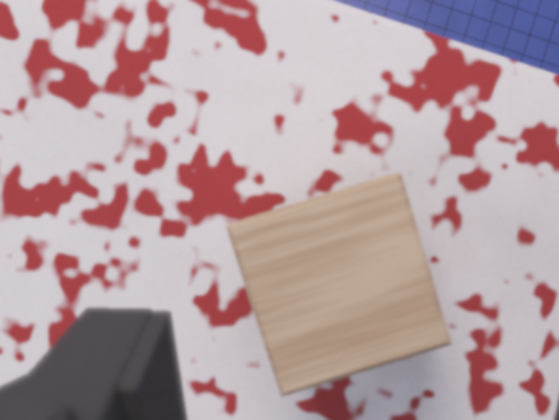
**Looking at this photo, is the spot at (132,23) or the block at (339,284) farther from where the picture was taken?**
the spot at (132,23)

**Give me the range from the camera to the spot at (535,129). No need to be exact.**
164 mm

**what depth is the spot at (225,223) at
No need to be exact.**
170 mm

